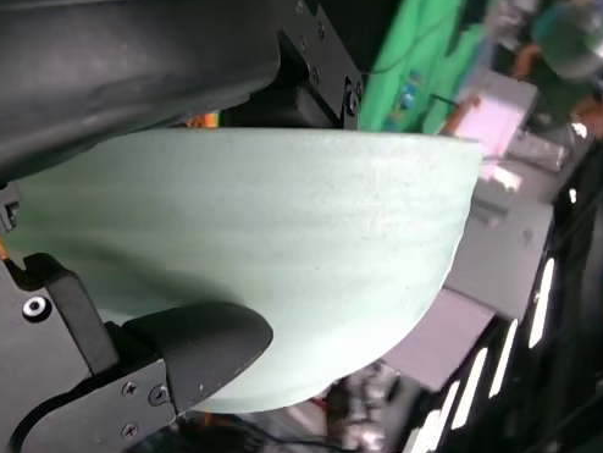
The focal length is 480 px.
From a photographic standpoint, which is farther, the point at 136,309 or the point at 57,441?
the point at 136,309

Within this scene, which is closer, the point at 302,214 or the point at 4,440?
the point at 4,440

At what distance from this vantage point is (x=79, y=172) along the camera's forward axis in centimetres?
8.6

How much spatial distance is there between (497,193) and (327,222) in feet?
5.111

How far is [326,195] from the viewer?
91 millimetres

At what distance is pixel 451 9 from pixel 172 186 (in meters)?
1.132

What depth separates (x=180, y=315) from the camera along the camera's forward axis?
8.5 cm

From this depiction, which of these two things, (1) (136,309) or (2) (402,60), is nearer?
(1) (136,309)

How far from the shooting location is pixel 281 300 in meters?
0.102

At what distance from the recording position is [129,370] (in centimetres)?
7.3

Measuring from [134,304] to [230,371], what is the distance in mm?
28

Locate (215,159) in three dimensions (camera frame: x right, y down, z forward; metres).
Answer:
(-0.015, -0.012, 0.084)

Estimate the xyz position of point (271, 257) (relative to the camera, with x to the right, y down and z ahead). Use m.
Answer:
(-0.006, 0.006, 0.096)

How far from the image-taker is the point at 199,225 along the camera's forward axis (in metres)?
0.090

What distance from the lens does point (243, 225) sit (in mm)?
91

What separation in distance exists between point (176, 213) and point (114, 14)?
45mm

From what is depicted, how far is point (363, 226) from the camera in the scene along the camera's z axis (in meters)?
0.097

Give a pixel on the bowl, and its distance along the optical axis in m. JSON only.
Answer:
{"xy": [260, 249], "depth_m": 0.094}
